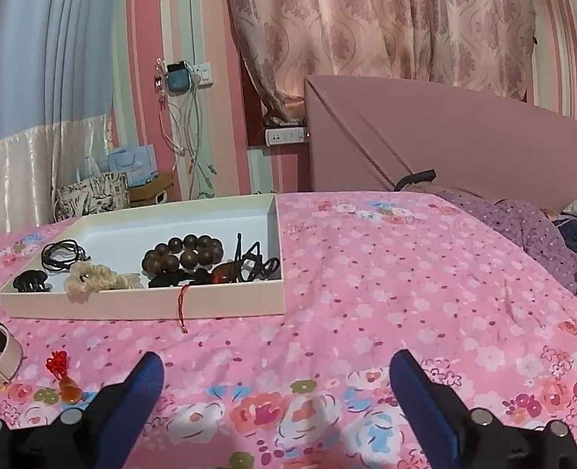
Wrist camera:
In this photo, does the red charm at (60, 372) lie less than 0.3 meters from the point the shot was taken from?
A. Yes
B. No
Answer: A.
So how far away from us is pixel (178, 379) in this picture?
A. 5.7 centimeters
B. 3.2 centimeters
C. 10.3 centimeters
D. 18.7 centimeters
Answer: D.
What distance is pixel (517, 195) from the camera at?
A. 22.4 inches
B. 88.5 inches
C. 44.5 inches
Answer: C.
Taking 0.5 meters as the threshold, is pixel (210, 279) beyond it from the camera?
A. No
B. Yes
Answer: A.
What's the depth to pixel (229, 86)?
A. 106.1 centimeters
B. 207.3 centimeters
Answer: A.
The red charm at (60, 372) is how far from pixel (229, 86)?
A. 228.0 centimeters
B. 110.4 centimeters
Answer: B.
